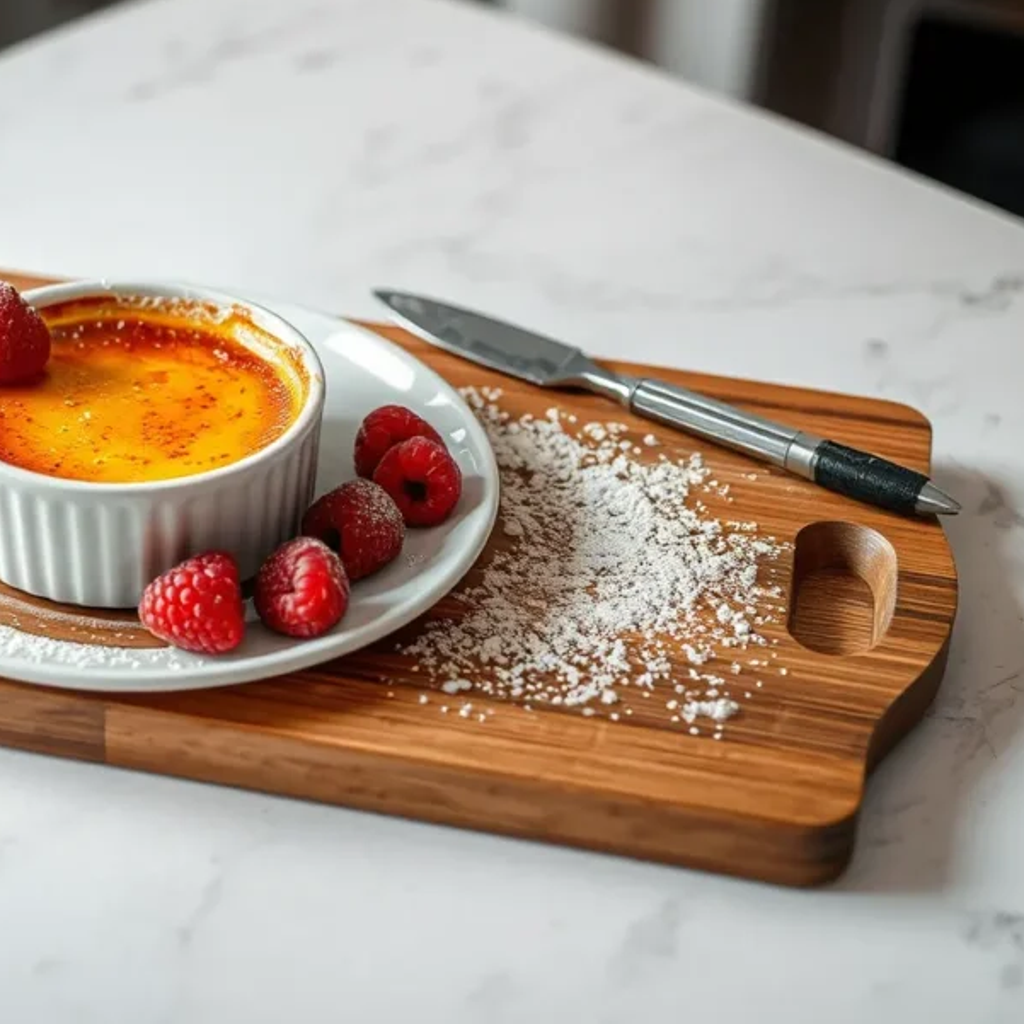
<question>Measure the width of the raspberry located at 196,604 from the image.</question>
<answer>0.022 meters.</answer>
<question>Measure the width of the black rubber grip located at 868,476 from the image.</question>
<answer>0.012 meters.</answer>
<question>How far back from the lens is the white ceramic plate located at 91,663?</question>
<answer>0.636 meters.</answer>
